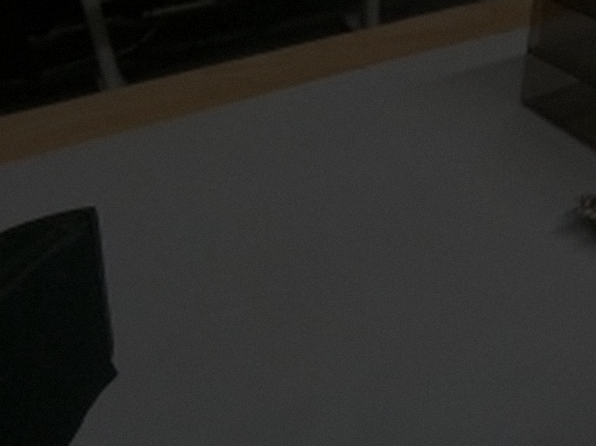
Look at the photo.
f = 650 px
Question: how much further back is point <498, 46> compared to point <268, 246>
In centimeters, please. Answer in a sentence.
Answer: Depth difference is 14cm.

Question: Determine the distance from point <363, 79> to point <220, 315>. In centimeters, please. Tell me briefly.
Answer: 21cm

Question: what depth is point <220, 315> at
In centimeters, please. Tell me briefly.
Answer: Roughly 27cm from the viewpoint.

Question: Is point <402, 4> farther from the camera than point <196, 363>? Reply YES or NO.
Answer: YES

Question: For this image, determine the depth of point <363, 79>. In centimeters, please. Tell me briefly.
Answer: About 41cm from the camera.

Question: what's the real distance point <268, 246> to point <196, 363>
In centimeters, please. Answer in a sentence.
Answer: I'd say 7cm.

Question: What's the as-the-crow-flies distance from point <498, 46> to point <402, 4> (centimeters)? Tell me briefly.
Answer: Approximately 183cm.

